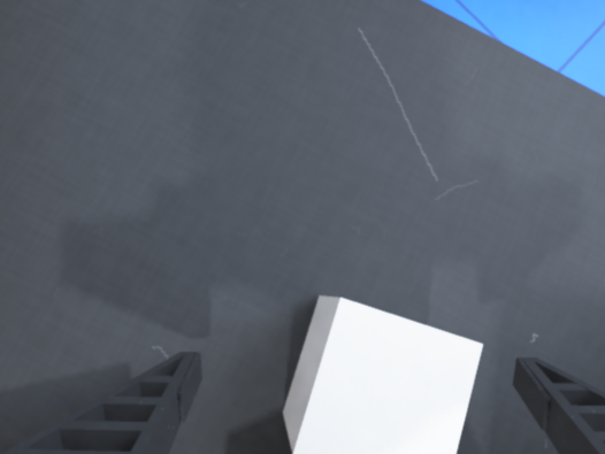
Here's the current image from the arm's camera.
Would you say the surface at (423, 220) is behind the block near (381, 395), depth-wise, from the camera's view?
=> yes
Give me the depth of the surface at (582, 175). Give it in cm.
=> Around 15.4 cm.
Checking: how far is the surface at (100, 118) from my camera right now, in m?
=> About 0.140 m.
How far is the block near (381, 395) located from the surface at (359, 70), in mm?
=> Around 100 mm.
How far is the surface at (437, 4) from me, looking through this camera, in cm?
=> Roughly 15.8 cm.
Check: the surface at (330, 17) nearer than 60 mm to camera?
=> no
